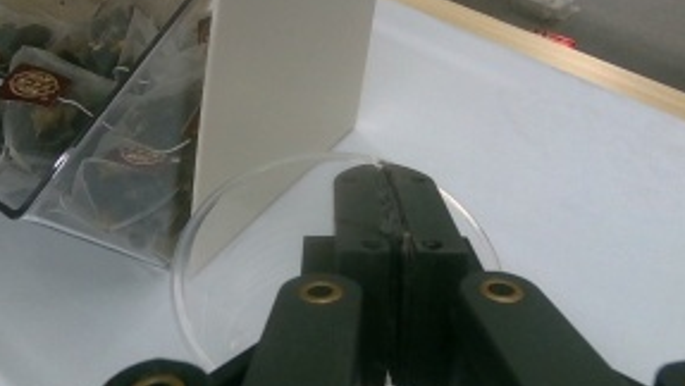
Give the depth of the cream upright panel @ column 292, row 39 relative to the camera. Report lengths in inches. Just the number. 7.3
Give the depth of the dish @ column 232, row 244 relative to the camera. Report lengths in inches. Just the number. 8.8
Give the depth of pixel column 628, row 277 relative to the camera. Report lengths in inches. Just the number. 9.3
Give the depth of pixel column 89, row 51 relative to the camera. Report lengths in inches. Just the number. 8.4
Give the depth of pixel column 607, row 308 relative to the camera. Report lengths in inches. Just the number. 8.8
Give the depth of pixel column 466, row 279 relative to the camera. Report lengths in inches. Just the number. 3.0
